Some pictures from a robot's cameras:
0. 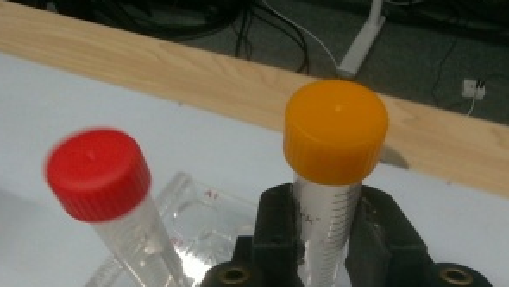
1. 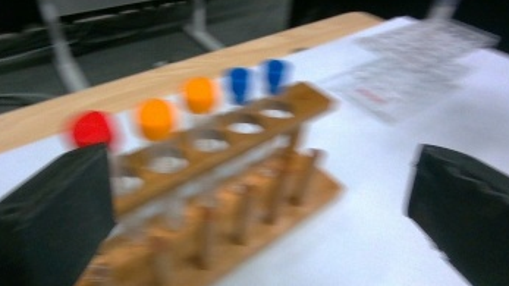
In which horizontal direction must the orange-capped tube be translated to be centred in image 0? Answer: Left.
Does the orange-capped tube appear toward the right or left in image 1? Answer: Left.
